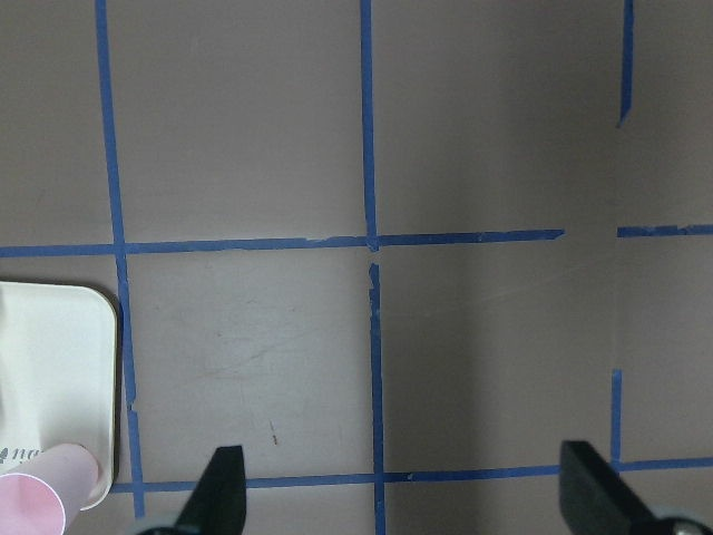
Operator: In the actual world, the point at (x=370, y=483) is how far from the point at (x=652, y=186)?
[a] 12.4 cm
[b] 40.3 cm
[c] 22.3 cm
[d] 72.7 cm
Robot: b
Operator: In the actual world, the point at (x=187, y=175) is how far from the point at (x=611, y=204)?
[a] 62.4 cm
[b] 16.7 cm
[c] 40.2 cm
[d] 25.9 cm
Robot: c
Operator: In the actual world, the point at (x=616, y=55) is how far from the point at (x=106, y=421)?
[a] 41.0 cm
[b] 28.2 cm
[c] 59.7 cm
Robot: c
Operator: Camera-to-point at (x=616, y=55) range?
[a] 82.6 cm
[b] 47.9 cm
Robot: b
